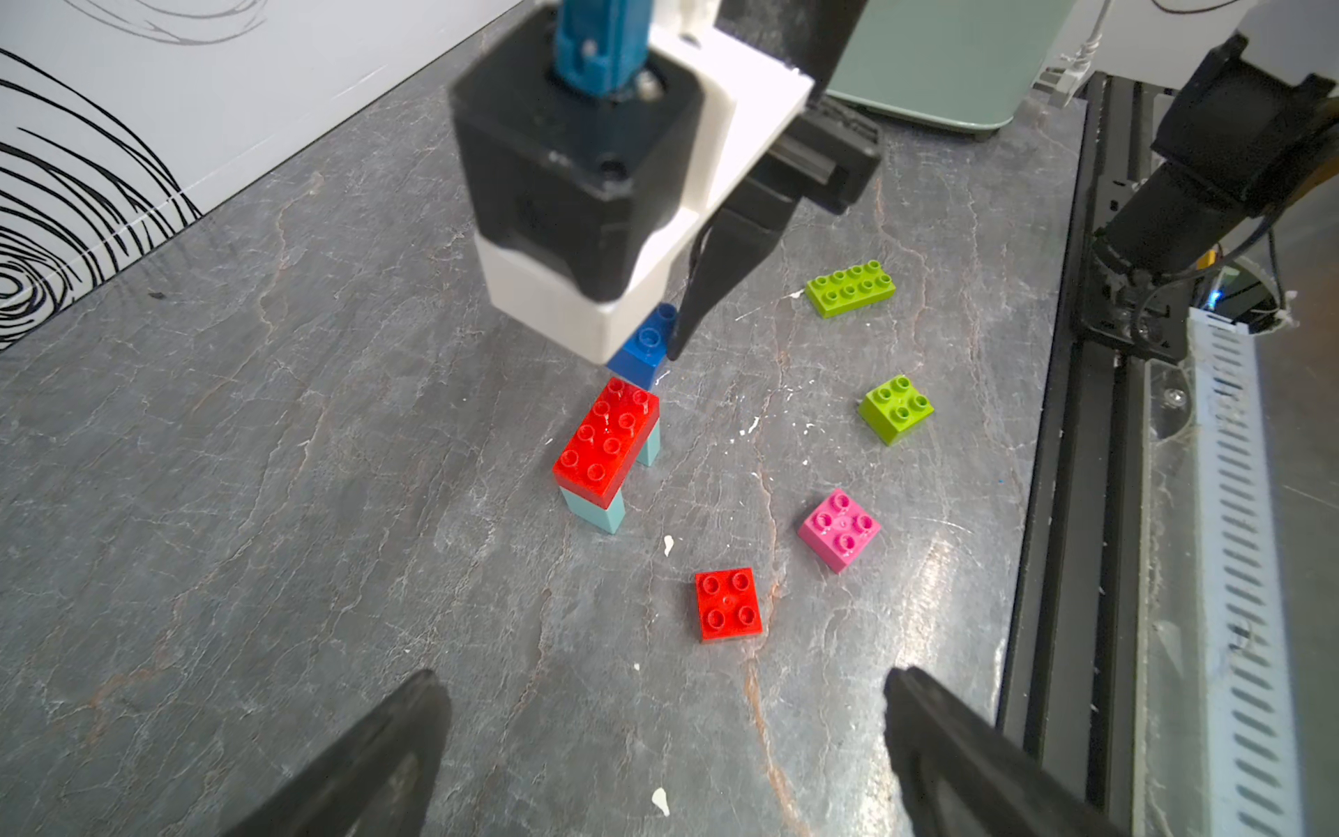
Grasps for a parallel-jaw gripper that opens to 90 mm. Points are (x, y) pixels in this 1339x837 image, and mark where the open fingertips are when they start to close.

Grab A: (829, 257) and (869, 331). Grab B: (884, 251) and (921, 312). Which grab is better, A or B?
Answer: A

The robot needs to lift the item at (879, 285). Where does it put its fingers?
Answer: [[833, 268], [866, 316]]

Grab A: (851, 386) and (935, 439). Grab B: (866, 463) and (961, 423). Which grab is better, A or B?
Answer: A

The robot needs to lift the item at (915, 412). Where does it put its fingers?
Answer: [[856, 371], [933, 460]]

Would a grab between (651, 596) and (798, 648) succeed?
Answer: Yes

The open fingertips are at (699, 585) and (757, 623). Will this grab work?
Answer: No

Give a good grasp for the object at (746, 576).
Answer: [[677, 614], [773, 602]]

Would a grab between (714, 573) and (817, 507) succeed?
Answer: No

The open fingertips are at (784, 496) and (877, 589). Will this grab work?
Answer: Yes

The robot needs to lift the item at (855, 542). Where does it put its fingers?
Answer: [[805, 565], [863, 503]]

